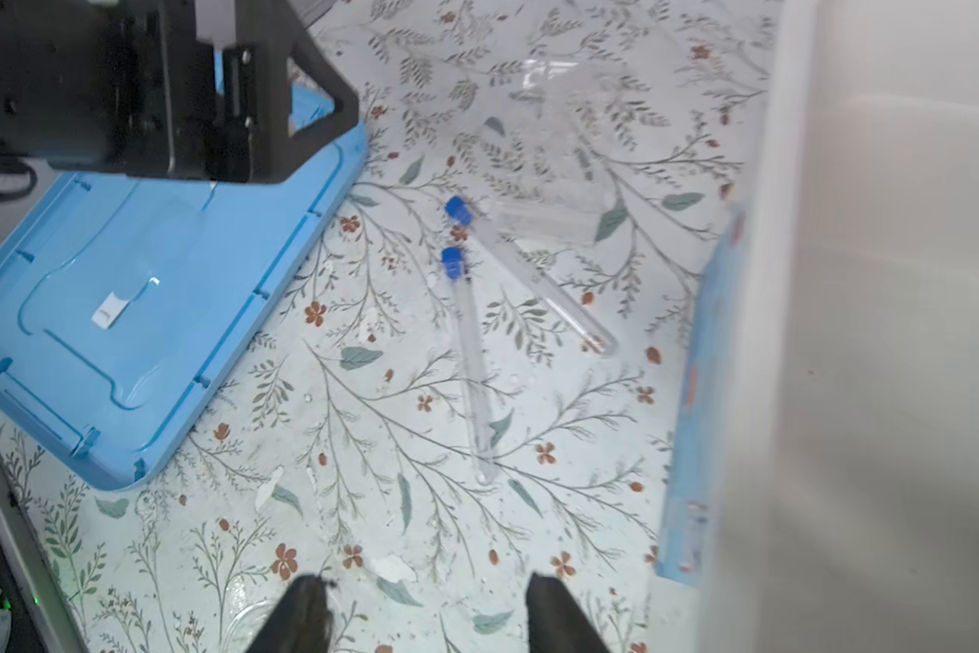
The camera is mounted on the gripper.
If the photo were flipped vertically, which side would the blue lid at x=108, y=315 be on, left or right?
left
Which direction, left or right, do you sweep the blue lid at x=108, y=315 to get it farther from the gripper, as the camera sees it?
left
